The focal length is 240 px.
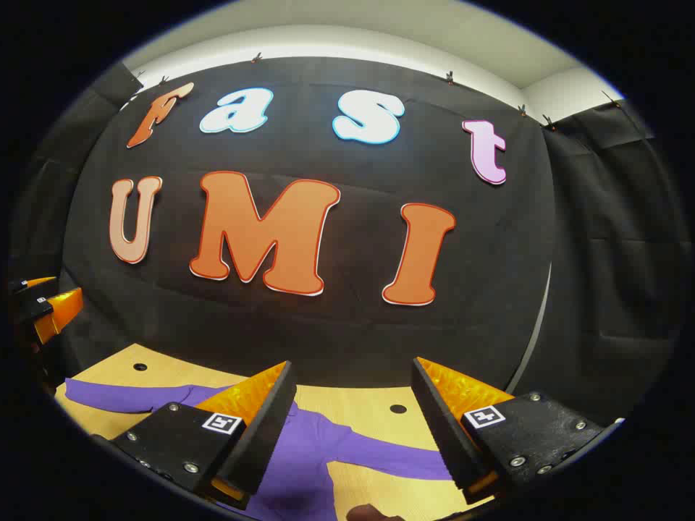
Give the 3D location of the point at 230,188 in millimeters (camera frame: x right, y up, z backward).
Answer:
(-278, 198, -483)

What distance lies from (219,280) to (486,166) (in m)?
0.858

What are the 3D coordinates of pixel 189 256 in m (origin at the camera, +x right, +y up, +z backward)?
(-0.408, 0.015, -0.502)

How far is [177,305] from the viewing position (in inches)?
20.83

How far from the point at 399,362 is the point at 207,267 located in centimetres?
65.8

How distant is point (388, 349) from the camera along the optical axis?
0.660 meters

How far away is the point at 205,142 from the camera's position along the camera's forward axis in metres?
0.459

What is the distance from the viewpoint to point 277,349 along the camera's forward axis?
2.007 feet

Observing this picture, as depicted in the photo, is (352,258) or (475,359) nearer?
(352,258)

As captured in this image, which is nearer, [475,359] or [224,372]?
[224,372]

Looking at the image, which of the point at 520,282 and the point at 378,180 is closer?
the point at 378,180

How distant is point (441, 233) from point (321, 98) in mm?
542

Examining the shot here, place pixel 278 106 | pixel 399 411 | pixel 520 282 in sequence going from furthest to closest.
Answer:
pixel 520 282 → pixel 399 411 → pixel 278 106

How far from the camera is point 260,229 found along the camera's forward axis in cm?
51.0

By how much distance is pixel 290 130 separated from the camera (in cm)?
49.3

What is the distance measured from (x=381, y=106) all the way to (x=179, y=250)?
0.711 meters

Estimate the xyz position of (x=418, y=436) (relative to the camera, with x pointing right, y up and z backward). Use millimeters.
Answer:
(195, -537, -430)

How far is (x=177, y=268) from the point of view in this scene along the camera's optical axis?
1.651 ft

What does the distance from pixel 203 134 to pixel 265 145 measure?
204mm

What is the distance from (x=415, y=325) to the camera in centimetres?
64.3

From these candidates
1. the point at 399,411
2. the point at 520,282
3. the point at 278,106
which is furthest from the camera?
the point at 520,282

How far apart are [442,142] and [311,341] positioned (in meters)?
0.751

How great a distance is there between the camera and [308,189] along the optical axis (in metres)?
0.515
